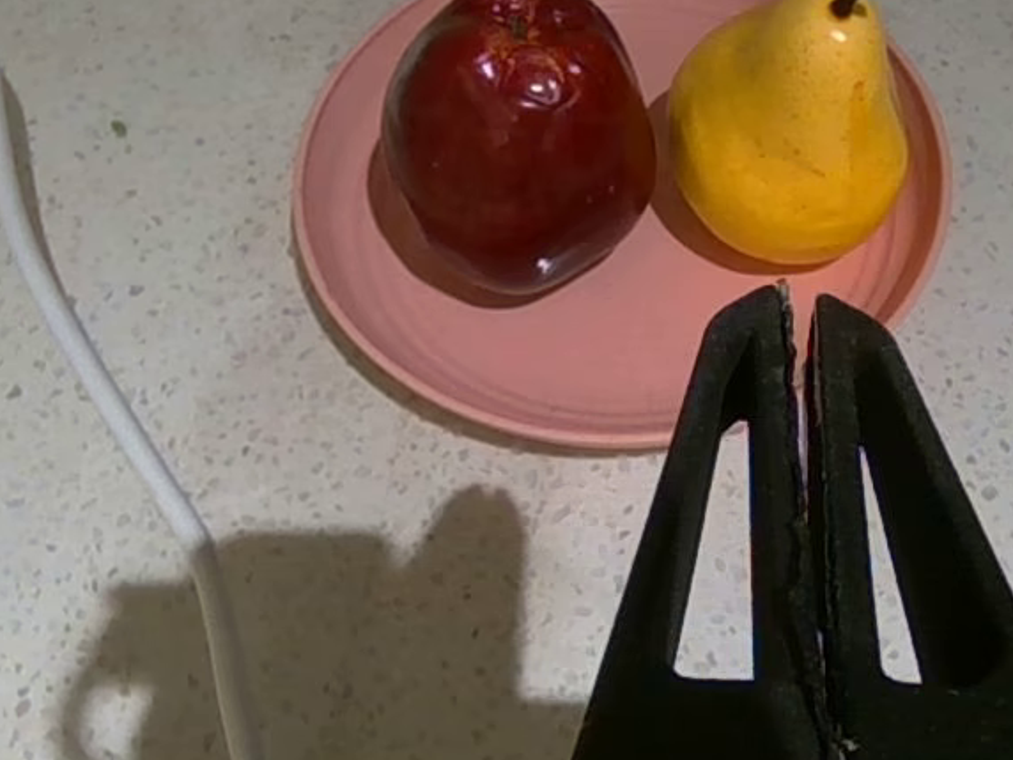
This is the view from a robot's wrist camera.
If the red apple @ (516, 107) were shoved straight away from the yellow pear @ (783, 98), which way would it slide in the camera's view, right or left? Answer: Left.
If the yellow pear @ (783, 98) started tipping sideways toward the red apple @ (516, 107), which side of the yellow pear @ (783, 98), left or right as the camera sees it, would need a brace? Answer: Left.
